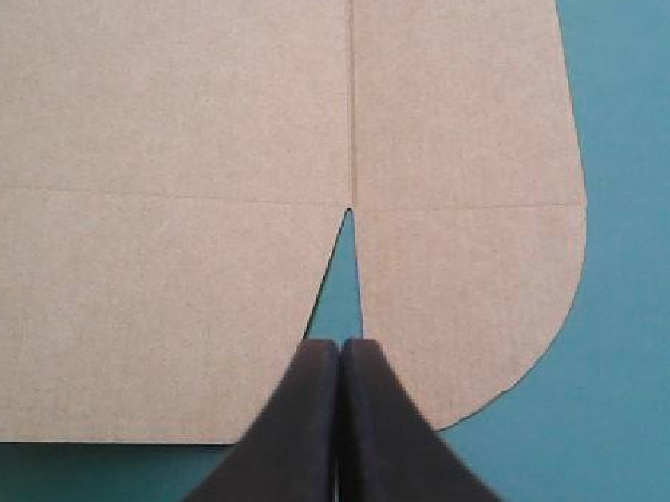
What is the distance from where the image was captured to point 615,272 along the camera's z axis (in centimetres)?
29.2

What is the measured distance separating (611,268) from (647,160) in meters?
0.053

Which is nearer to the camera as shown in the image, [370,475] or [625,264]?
[370,475]

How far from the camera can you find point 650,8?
0.335 metres

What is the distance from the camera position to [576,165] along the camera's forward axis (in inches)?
12.22

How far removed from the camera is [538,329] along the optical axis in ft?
0.940

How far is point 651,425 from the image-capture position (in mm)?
271

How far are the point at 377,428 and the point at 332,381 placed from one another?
0.014m

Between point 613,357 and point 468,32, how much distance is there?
0.161m

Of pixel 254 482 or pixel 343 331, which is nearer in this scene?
pixel 254 482

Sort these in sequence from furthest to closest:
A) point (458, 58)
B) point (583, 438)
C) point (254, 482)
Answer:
point (458, 58), point (583, 438), point (254, 482)

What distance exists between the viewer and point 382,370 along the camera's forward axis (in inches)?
4.20

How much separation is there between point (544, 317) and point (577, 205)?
52 millimetres

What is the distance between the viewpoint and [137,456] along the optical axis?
260 mm

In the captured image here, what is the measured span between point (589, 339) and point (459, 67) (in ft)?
0.442

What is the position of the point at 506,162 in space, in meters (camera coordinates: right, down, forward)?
(0.075, -0.039, 0.313)

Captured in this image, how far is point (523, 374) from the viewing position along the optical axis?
281 millimetres

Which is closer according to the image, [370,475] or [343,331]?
[370,475]

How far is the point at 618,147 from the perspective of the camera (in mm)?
312

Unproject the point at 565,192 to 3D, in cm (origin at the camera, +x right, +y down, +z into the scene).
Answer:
(9.8, -2.5, 30.6)

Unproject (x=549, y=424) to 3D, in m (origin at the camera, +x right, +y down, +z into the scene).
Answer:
(0.079, 0.064, 0.273)

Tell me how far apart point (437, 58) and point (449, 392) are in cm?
15.3

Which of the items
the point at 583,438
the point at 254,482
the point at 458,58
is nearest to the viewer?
the point at 254,482
